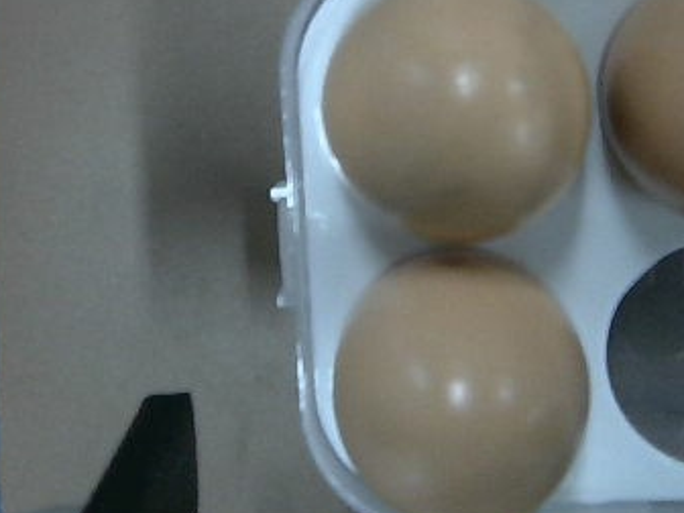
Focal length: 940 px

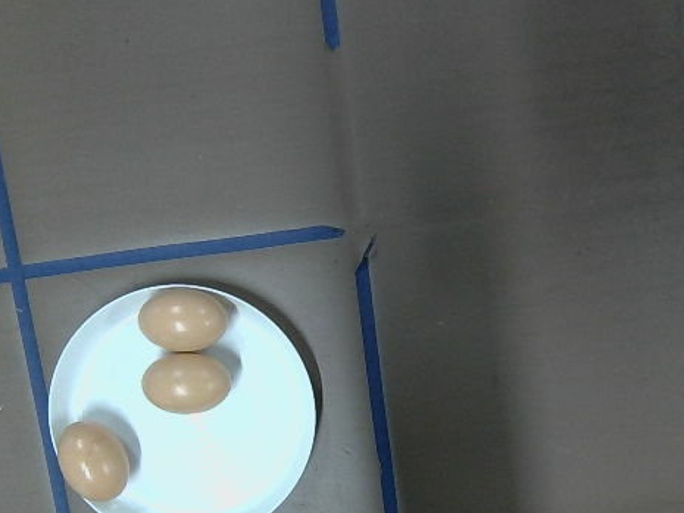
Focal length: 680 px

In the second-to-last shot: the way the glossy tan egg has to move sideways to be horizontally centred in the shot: left.
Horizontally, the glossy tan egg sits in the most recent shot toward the left.
